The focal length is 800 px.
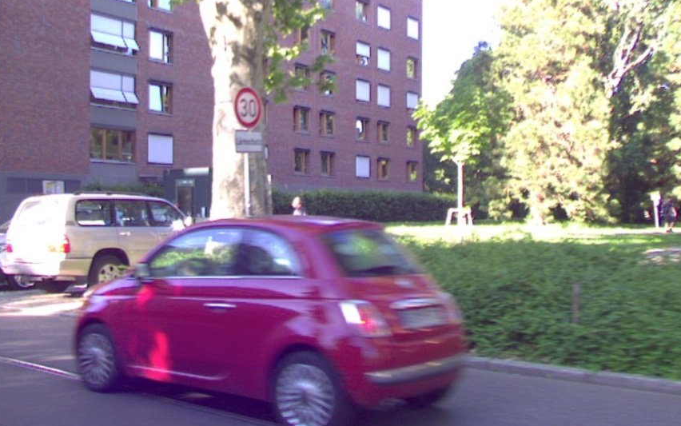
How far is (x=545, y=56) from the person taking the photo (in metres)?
40.6

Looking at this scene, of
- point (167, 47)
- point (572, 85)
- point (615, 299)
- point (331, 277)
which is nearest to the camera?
point (331, 277)

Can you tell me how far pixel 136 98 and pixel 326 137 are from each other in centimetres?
1918

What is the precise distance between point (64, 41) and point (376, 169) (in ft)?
105

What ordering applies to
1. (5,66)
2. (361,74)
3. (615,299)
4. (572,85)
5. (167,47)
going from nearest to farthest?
(615,299)
(5,66)
(572,85)
(167,47)
(361,74)

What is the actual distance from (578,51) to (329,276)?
126 feet

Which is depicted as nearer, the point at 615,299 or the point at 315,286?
the point at 315,286

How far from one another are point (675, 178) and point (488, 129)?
29003 mm

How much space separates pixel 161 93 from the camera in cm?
4674

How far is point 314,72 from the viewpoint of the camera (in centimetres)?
1491

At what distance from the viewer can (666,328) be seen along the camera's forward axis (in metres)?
8.09

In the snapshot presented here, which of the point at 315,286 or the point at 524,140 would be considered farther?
the point at 524,140

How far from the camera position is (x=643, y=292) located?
894 cm

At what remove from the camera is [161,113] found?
46711 millimetres

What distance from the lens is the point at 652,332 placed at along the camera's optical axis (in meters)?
8.02

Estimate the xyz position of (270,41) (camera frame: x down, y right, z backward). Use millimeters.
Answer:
(-3003, -1272, -14259)

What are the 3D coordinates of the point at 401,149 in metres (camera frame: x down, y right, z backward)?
(-5.49, 5.33, -70.36)

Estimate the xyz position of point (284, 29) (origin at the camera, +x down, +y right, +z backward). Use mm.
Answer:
(-3251, -1026, -14434)

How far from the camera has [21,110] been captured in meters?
38.8

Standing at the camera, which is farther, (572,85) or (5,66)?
(572,85)

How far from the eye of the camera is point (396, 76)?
229ft

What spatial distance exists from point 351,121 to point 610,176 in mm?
22980

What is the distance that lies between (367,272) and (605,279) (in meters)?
4.27
